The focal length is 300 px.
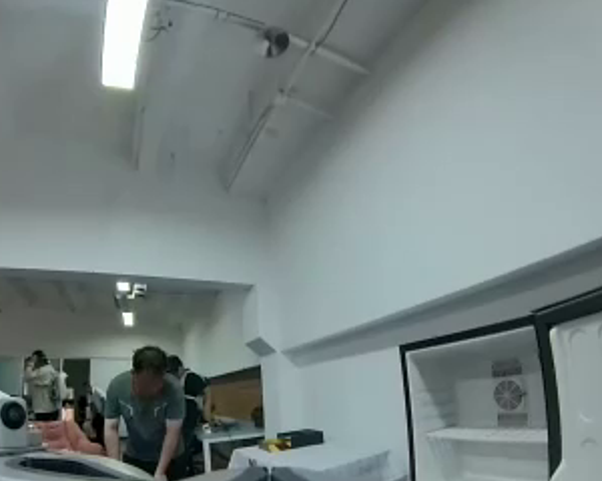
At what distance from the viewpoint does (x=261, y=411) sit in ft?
8.97

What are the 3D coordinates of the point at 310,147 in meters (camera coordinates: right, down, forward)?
(0.085, -0.826, 2.736)

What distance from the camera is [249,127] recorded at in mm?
2681

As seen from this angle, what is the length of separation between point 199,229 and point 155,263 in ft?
1.84

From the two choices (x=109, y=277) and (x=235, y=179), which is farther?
(x=235, y=179)

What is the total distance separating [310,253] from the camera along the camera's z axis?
242.7 centimetres

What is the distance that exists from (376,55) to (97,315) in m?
5.56

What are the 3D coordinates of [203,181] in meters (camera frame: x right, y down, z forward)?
(-0.991, -0.640, 3.102)

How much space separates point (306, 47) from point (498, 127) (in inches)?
49.52

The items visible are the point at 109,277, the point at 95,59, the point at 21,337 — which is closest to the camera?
the point at 95,59

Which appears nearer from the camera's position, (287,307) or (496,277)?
(496,277)

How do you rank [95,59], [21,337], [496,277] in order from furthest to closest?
[21,337] > [95,59] > [496,277]

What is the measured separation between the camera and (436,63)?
1582 mm

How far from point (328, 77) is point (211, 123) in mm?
1055

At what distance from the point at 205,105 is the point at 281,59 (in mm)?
734

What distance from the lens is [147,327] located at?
501.0 centimetres

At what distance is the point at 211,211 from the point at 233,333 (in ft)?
5.12

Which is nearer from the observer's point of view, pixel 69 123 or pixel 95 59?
pixel 95 59

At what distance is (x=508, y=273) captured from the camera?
1.11 meters

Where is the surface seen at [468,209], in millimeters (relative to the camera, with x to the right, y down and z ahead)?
(748, -163, 1322)

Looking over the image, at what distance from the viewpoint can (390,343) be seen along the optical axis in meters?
1.65

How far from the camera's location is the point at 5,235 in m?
1.86

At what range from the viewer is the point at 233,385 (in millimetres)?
3458
